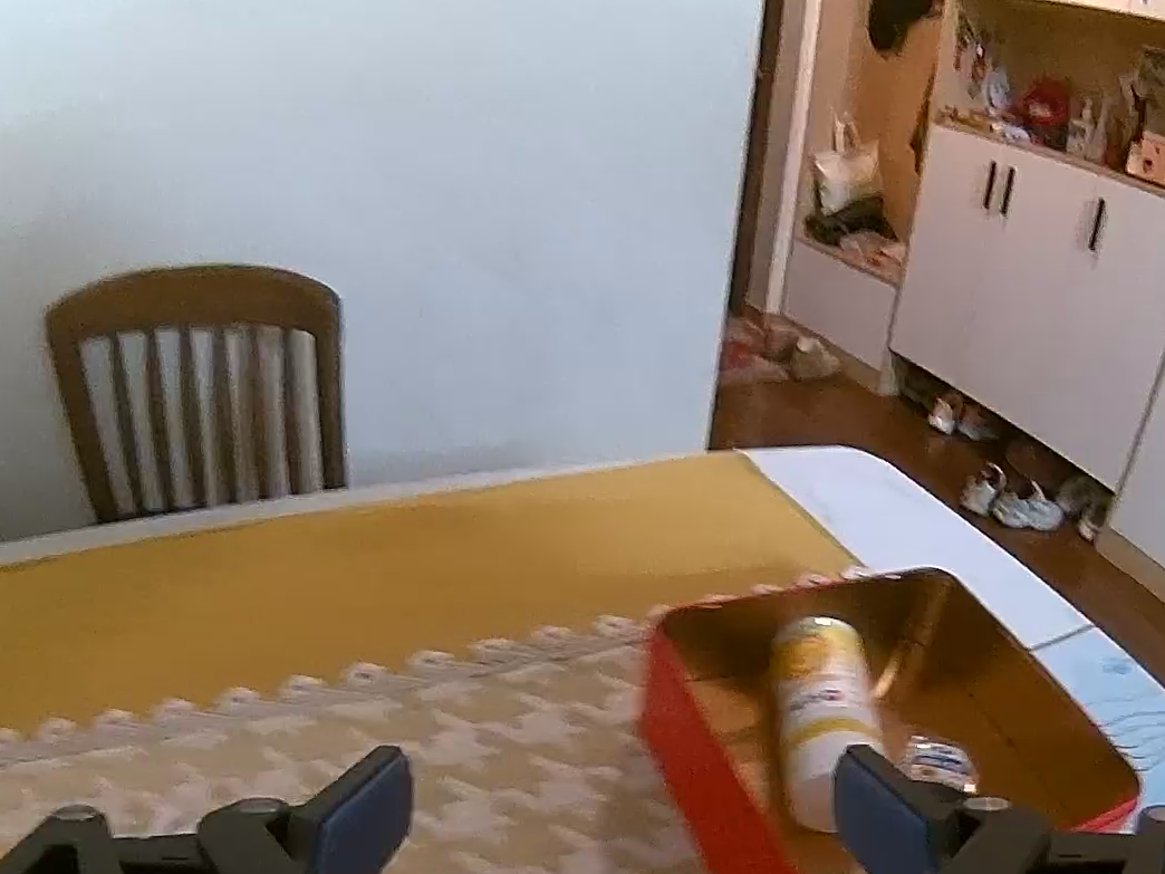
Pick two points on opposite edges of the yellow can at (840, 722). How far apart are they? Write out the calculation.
Actual size ≈ 4.6 cm
Opposite edges: (778, 728), (878, 719)
Size in the image = √((878 − 778)² + (728 − 719)²) = 100 px
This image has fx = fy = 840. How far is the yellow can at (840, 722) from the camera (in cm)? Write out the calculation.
Depth = focal length × actual size ÷ size in the image = 840 × 4.6 ÷ 100 = 38.6 cm
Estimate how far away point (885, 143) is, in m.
2.766
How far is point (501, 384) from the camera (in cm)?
131.6
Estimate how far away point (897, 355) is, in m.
2.650
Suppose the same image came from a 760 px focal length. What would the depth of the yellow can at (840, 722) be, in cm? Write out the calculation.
Depth = focal length × actual size ÷ size in the image = 760 × 4.6 ÷ 100 = 35.0 cm
